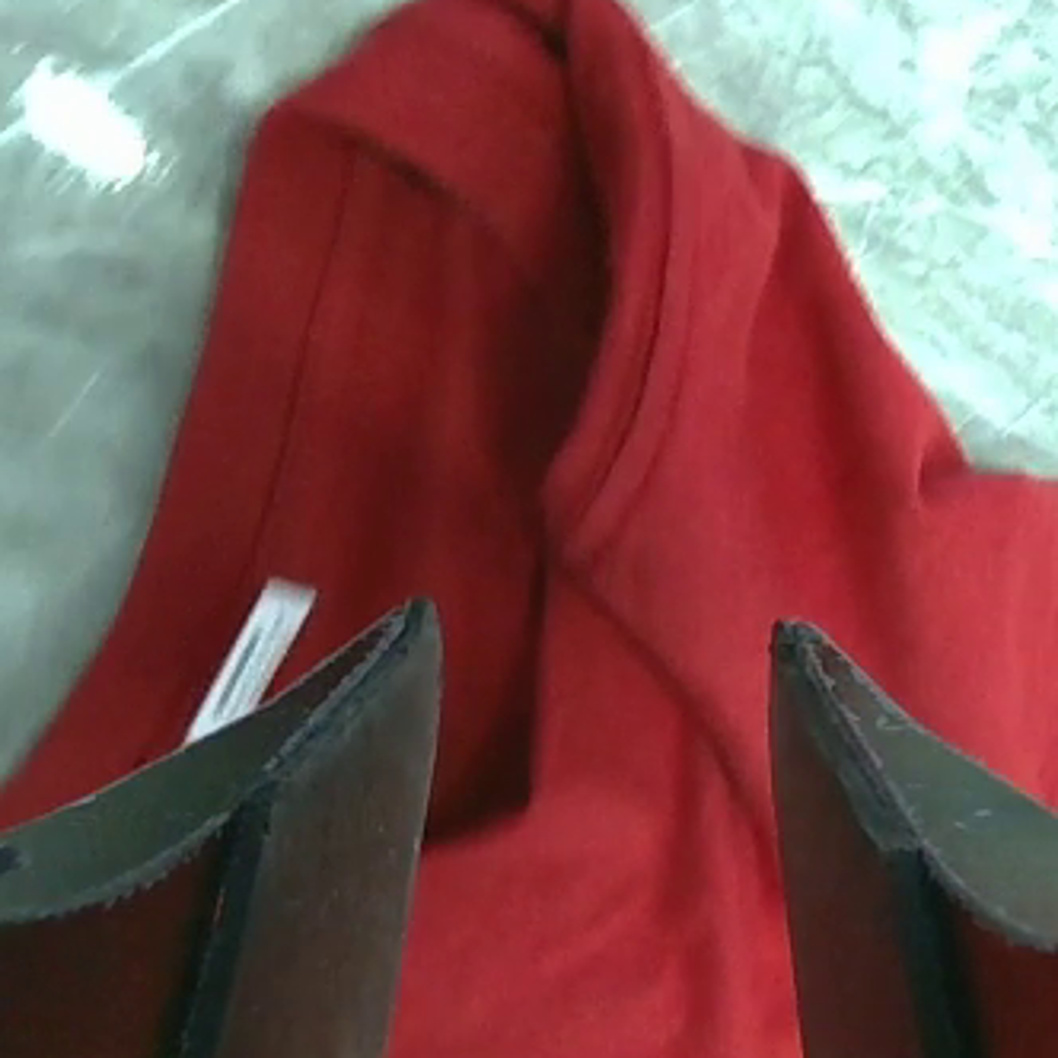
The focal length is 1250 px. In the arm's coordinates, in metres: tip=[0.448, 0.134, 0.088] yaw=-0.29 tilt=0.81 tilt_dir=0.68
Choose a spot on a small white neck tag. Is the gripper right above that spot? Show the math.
Small white neck tag: pixel (285, 607)
Where the gripper would land: (417, 519)
Error right in the picture ~ -0.022 m
Error up in the picture ~ -0.011 m
Picture right, in the arm's axes = (cos(yaw), sin(yaw)) = (cos(-0.29), sin(-0.29)) = (0.958, -0.286)
Picture up, in the arm's axes = (-sin(yaw), cos(yaw)) = (0.286, 0.958)
Move = error right * picture right + error up * picture up = -0.022 * (0.958, -0.286) + (-0.011) * (0.286, 0.958) = (-0.024, -0.004) m
Goal = tip + move = (0.448, 0.134) + (-0.024, -0.004) = (0.424, 0.130) m
Distance to move = sqrt((-0.024)**2 + (-0.004)**2) = 0.024 m
Lined up (within 0.02 m)? 0.024 >= 0.02, so no
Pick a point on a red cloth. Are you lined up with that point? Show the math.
Red cloth: pixel (552, 374)
Where the gripper would land: (417, 519)
Error right in the picture ~ 0.023 m
Error up in the picture ~ 0.023 m
Picture right, in the arm's axes = (cos(yaw), sin(yaw)) = (cos(-0.29), sin(-0.29)) = (0.958, -0.286)
Picture up, in the arm's axes = (-sin(yaw), cos(yaw)) = (0.286, 0.958)
Move = error right * picture right + error up * picture up = 0.023 * (0.958, -0.286) + 0.023 * (0.286, 0.958) = (0.029, 0.015) m
Goal = tip + move = (0.448, 0.134) + (0.029, 0.015) = (0.477, 0.149) m
Distance to move = sqrt(0.029**2 + 0.015**2) = 0.033 m
Lined up (within 0.02 m)? 0.033 >= 0.02, so no
